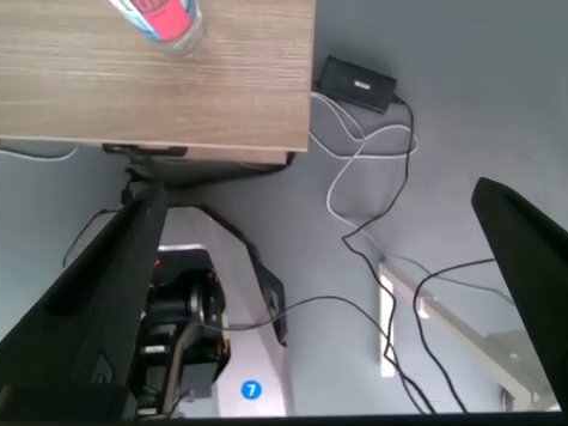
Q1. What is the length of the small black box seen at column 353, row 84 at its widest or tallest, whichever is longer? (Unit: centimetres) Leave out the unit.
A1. 21

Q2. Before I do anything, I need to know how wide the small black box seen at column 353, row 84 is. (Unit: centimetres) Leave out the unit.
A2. 10

